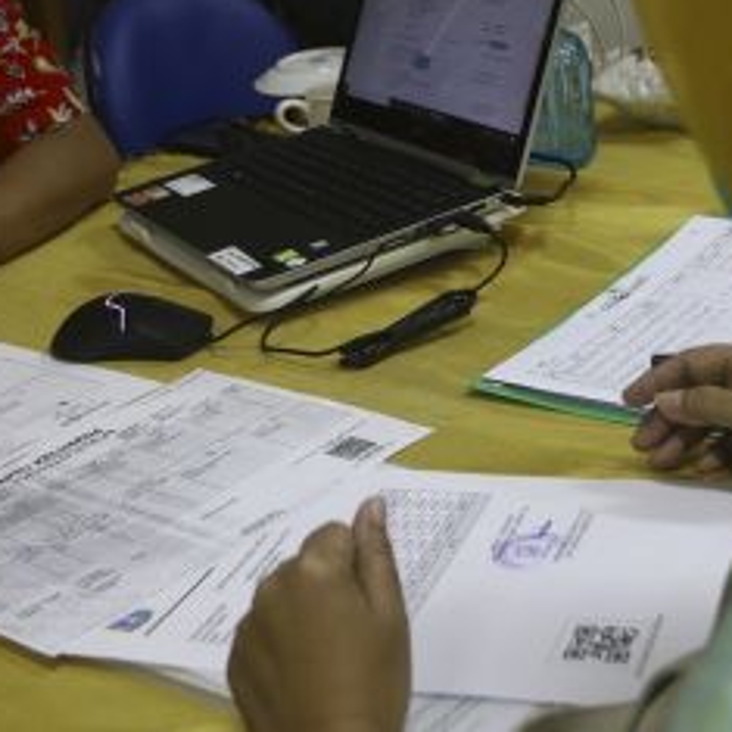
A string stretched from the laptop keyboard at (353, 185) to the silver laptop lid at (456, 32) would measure thirteen centimetres.
